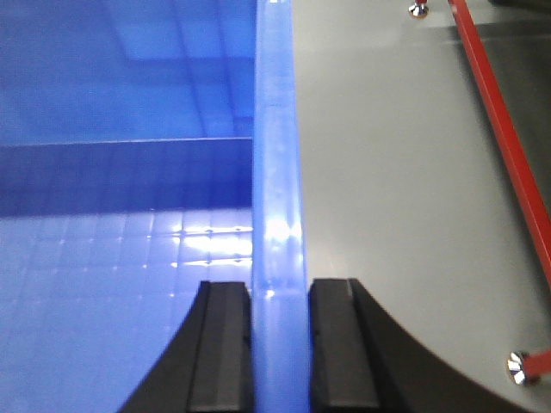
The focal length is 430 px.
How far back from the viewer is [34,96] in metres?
0.338

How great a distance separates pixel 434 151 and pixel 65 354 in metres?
1.123

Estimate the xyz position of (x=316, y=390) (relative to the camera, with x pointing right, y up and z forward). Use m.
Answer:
(0.008, -0.039, 0.086)

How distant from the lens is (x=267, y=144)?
0.122 meters

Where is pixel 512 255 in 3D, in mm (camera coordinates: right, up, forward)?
(586, -154, 1064)

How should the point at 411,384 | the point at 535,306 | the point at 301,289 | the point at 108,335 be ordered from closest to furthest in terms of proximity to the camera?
the point at 411,384 → the point at 301,289 → the point at 108,335 → the point at 535,306

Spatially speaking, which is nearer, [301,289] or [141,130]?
[301,289]

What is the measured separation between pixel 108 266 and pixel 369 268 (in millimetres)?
850

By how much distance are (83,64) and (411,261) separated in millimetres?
934

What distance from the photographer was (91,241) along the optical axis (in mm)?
289

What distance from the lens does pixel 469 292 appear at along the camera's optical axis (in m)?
1.025

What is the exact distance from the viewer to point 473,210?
1.107 meters

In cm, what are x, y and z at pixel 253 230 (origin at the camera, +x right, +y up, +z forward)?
(-0.7, -1.1, 13.2)

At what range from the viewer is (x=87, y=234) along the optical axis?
11.46 inches

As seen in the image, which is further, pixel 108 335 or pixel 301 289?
pixel 108 335

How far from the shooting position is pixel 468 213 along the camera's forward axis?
110.1 cm

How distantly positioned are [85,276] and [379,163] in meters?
0.995

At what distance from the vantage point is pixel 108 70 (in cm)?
27.0

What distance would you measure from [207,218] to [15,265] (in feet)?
0.421

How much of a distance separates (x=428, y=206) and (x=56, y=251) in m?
0.976

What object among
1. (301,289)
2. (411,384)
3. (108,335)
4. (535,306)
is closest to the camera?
(411,384)

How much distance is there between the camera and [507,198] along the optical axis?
1128mm

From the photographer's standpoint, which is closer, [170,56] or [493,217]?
[170,56]
